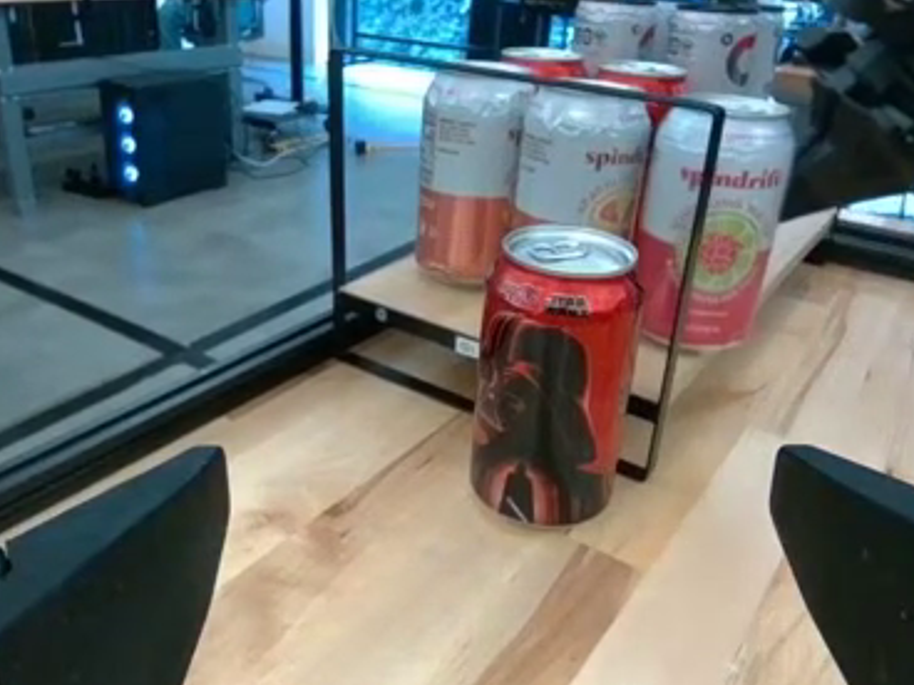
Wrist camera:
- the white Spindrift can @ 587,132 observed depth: 385 millimeters
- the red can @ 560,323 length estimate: 127 millimeters
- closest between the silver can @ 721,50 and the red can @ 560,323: The red can
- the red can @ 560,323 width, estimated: 60 millimeters
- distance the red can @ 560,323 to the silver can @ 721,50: 288 millimeters
